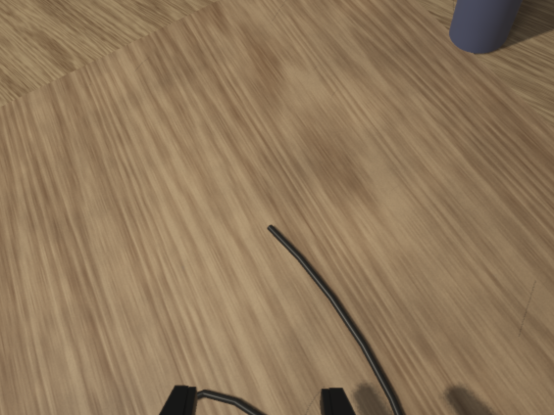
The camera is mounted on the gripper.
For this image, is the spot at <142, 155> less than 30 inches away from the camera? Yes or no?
Yes.
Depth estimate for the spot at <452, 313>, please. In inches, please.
Around 8.8 inches.
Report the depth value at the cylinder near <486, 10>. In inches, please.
Around 10.3 inches.
